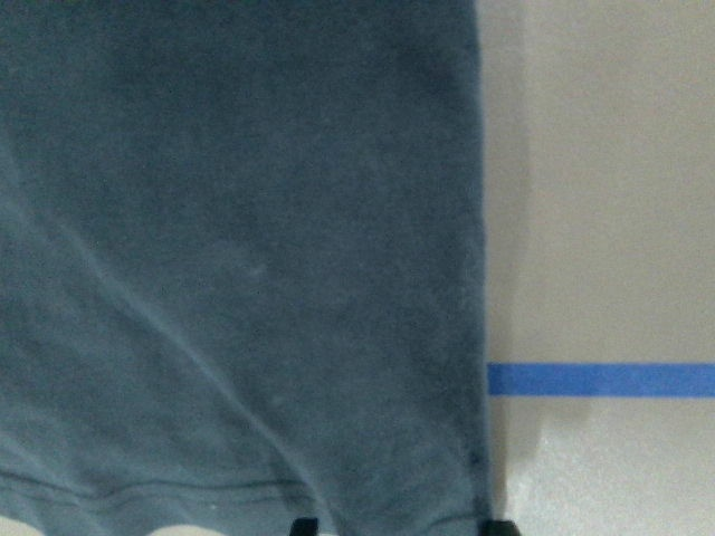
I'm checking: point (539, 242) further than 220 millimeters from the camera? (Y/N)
N

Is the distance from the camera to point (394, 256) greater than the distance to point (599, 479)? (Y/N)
N

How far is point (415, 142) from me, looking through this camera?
Maybe 113 millimeters.

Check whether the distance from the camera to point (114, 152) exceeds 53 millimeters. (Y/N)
Y

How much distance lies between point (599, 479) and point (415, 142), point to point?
106 millimeters

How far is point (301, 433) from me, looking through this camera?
Maybe 141 millimeters.

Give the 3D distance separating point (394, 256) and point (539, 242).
My estimate is 34 millimeters.

